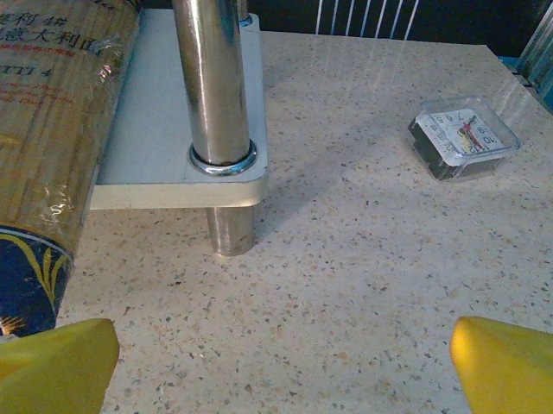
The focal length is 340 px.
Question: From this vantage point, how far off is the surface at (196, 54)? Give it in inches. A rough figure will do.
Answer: about 4 inches

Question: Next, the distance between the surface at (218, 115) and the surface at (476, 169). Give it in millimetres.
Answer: about 200 millimetres

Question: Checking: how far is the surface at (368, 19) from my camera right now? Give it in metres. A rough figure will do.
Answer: about 0.40 metres

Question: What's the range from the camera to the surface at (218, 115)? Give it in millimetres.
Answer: about 126 millimetres

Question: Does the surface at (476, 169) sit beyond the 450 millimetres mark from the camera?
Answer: no

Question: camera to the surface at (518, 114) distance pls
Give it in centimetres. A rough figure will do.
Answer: about 31 centimetres

